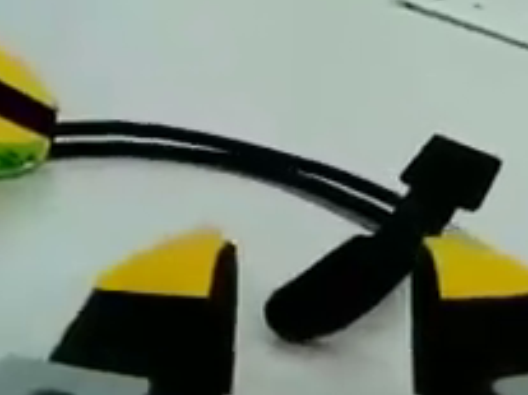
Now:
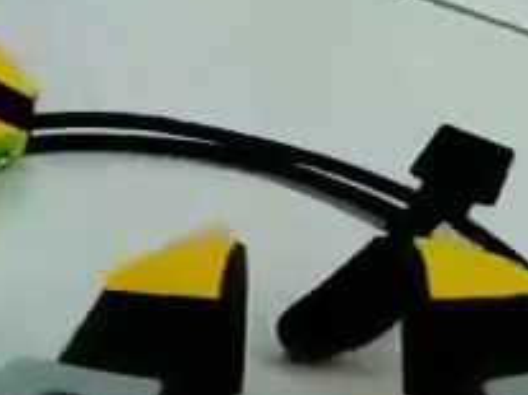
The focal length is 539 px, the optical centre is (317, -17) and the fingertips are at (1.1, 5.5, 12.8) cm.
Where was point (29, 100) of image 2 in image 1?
[51, 111]
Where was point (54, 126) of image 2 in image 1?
[75, 133]
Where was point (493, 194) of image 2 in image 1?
[477, 201]
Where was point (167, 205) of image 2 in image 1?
[175, 208]
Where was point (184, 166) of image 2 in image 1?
[193, 172]
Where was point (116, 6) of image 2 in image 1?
[133, 24]
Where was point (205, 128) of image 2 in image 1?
[213, 137]
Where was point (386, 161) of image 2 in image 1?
[380, 169]
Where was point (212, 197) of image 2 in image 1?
[217, 199]
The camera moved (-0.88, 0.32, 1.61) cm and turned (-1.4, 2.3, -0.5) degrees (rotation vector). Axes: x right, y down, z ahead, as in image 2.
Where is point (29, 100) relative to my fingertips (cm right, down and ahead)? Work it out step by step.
Match in image 1: (51, 111)
Lens distortion: too large to triangulate
Depth by eye ≈ 15.4 cm
Right of the camera ≈ -9.3 cm
Down from the camera ≈ 3.8 cm
Offset = (right, down, depth) - fingertips = (-9.3, 3.8, 15.4) - (1.1, 5.5, 12.8) = (-10.4, -1.7, 2.6) cm
Is that point where the fingertips would close? no
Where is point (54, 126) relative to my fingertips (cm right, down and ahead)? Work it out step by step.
Match in image 1: (75, 133)
Lens distortion: too large to triangulate
Depth by eye ≈ 15.6 cm
Right of the camera ≈ -8.5 cm
Down from the camera ≈ 4.6 cm
Offset = (right, down, depth) - fingertips = (-8.5, 4.6, 15.6) - (1.1, 5.5, 12.8) = (-9.6, -0.9, 2.8) cm
Is that point where the fingertips would close? no
